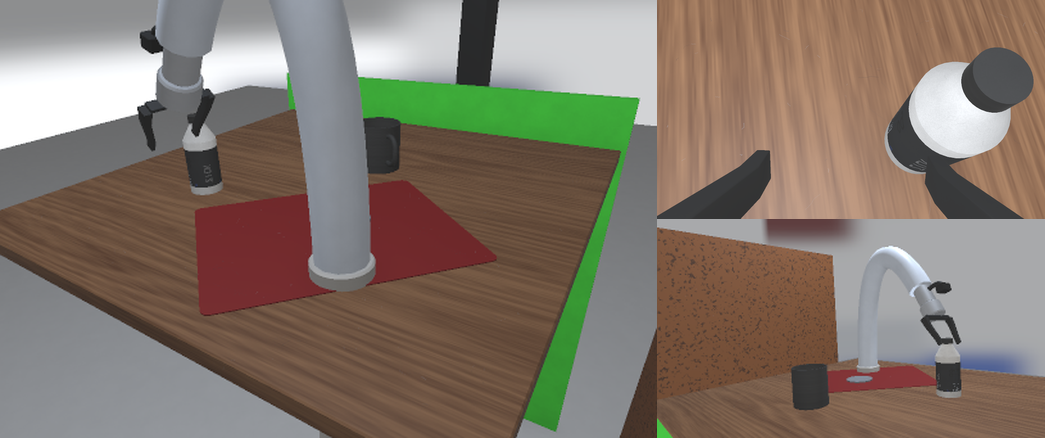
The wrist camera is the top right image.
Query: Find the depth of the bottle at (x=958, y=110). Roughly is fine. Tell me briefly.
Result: The distance from the camera to the bottle at (x=958, y=110) is 0.16 meters.
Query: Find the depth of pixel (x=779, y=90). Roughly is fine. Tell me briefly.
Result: The distance from the camera to pixel (x=779, y=90) is 0.29 meters.
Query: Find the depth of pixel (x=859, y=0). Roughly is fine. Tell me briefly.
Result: The distance from the camera to pixel (x=859, y=0) is 0.33 meters.
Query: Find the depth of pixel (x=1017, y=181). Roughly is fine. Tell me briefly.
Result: The distance from the camera to pixel (x=1017, y=181) is 0.28 meters.
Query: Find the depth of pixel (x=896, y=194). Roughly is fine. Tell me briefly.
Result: The distance from the camera to pixel (x=896, y=194) is 0.26 meters.
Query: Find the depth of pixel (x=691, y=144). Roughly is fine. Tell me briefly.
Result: The distance from the camera to pixel (x=691, y=144) is 0.26 meters.
